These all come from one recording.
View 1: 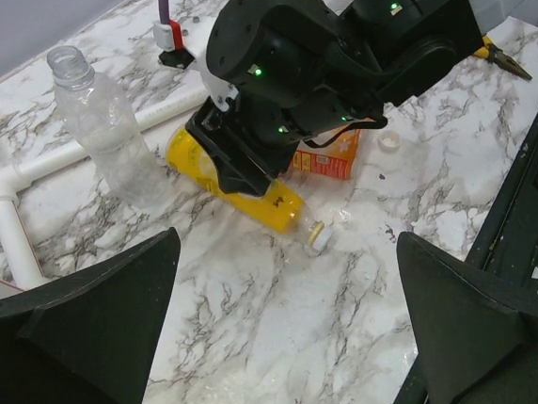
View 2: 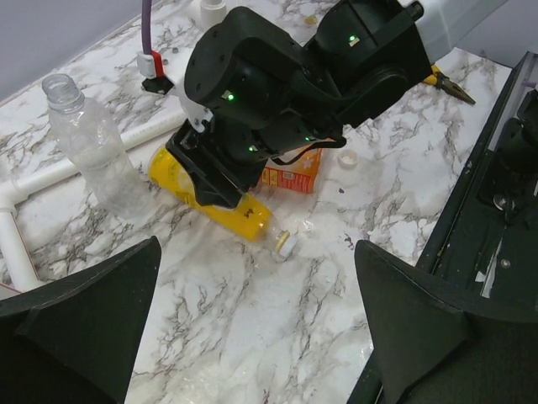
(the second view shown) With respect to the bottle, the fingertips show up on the right side of the frame.
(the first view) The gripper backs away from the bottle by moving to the right.
